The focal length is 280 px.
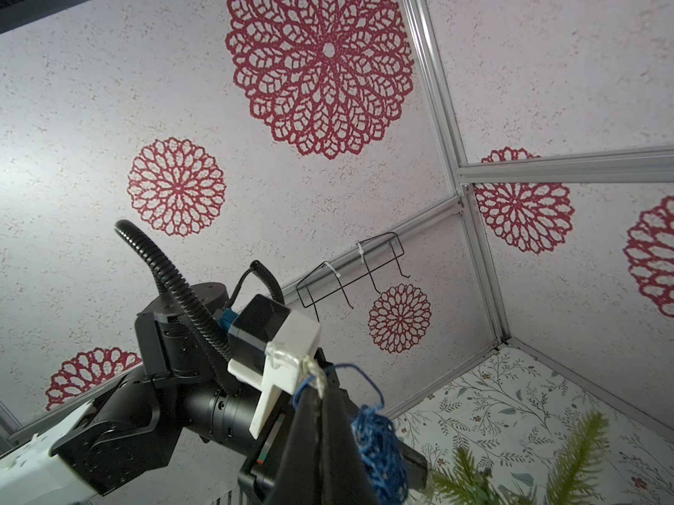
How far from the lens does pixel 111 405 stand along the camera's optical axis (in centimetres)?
21.6

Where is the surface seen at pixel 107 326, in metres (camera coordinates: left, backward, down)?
(0.450, -0.530, 0.135)

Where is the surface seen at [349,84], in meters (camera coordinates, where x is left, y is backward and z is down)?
(-0.024, -0.574, -0.321)

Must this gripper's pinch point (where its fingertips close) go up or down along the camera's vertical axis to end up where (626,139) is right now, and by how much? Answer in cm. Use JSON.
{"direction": "up", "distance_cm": 18.4}

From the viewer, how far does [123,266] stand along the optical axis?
51.7 cm

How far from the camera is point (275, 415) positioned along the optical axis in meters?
0.188

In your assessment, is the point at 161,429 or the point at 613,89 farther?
the point at 613,89

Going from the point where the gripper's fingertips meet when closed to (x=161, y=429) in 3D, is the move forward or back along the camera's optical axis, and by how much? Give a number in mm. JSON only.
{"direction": "forward", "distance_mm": 118}

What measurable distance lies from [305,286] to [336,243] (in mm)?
115

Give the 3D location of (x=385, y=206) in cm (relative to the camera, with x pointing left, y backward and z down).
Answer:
(-10.8, -64.9, -9.9)

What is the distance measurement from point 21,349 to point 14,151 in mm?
335

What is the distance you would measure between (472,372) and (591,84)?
22.72 inches

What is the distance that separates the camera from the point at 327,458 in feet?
0.220

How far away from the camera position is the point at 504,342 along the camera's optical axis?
794 millimetres

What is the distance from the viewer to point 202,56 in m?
0.489

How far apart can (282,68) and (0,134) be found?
1.574 ft

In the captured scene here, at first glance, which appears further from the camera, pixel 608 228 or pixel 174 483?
pixel 174 483

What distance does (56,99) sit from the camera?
0.438 meters

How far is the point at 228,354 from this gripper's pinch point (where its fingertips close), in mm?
102

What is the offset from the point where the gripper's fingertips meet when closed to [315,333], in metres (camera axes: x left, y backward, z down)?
(0.007, -0.062, -0.007)

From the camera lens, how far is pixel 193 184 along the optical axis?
52.6 cm

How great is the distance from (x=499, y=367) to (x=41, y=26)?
1070 millimetres

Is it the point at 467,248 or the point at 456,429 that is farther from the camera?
the point at 467,248

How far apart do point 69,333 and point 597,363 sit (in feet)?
3.337

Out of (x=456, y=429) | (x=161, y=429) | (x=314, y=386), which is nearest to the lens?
(x=314, y=386)

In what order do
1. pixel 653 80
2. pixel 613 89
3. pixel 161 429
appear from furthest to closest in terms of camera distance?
1. pixel 613 89
2. pixel 653 80
3. pixel 161 429

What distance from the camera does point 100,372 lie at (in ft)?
1.782
